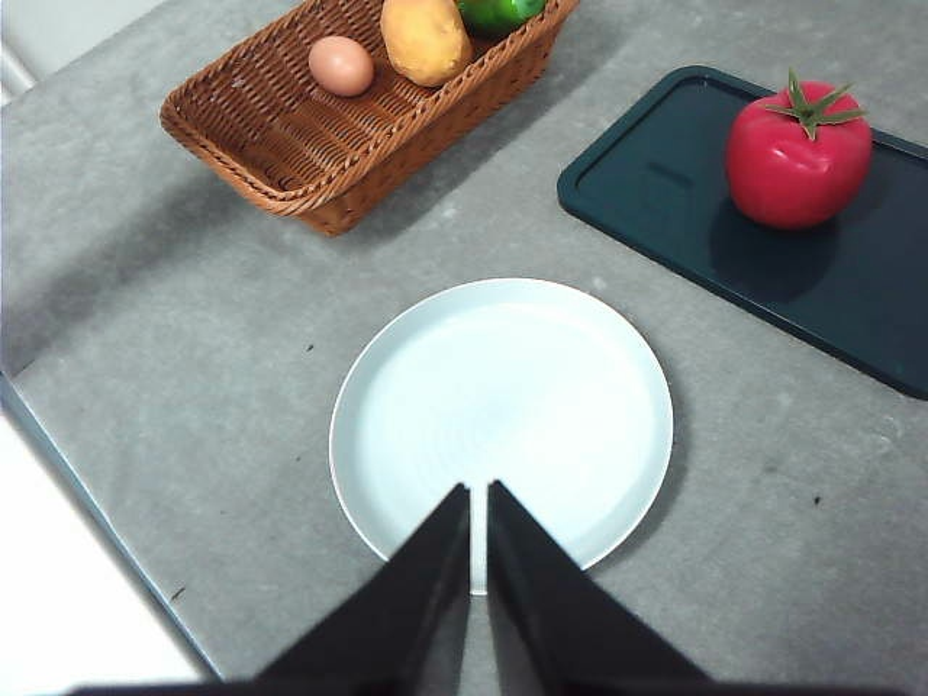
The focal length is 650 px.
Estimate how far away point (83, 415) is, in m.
0.429
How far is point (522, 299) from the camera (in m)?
0.401
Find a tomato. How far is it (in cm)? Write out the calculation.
Position in the image: (796, 154)
Edges: (775, 226), (819, 84)
Size in pixels = √((819 − 775)² + (226 − 84)²) = 149 px
Real size ≈ 8.2 cm
Depth = focal length × real size / size in pixels = 650 × 8.2 / 149 = 35.8 cm
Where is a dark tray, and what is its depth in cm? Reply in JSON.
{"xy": [682, 180], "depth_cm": 43.6}
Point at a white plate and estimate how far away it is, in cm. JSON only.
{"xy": [500, 421], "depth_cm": 36.8}
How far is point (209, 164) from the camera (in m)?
0.447
